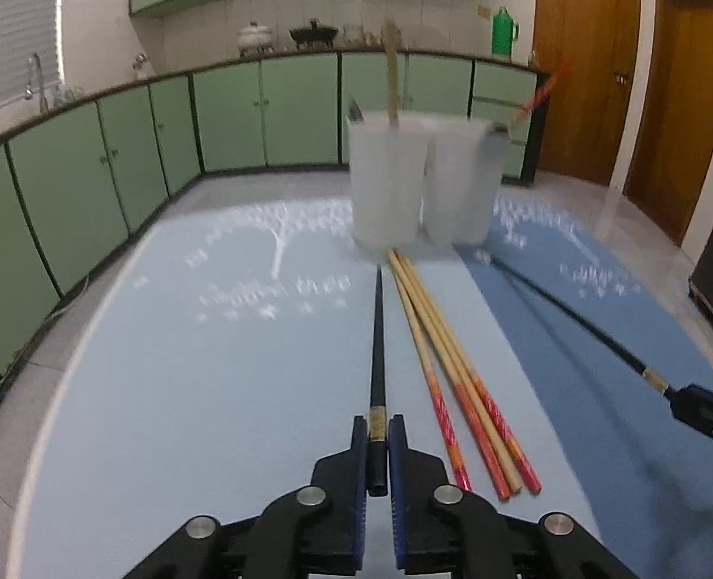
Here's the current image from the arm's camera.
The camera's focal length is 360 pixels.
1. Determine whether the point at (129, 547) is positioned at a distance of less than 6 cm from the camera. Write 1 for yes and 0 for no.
0
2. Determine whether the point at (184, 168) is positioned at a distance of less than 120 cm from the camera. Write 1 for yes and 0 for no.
0
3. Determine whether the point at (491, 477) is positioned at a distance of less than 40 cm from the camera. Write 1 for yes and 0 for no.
1
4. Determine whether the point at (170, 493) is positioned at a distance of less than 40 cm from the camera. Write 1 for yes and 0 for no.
1
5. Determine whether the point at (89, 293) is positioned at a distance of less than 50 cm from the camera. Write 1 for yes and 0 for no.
0
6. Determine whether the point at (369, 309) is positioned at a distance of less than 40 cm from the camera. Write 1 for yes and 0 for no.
1
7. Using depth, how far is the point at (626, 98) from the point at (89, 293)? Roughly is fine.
Approx. 366 cm.
